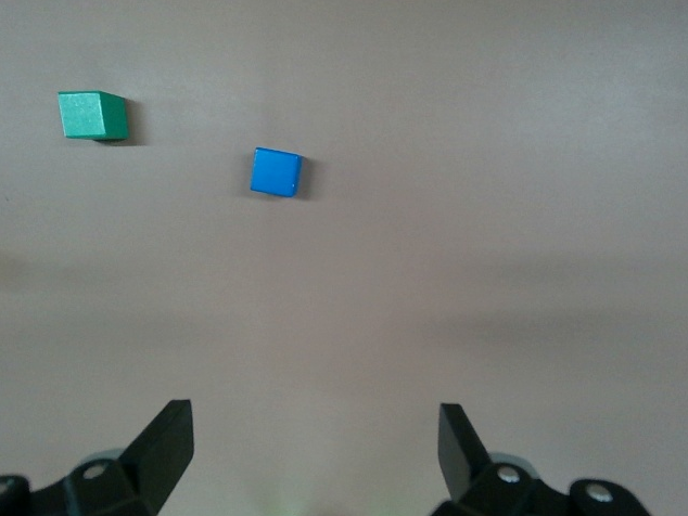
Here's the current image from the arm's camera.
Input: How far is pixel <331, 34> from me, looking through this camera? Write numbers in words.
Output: forty-nine centimetres
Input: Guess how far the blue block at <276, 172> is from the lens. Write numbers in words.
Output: forty-eight centimetres
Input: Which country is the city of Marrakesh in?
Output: Morocco
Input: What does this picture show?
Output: Two small coloured blocks lie on a plain pale surface, with the black fingers of a gripper at the bottom edge.
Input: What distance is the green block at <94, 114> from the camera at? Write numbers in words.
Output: forty-seven centimetres
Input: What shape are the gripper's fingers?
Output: Angular and tapered
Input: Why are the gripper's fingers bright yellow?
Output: The gripper's fingers are black, not yellow.
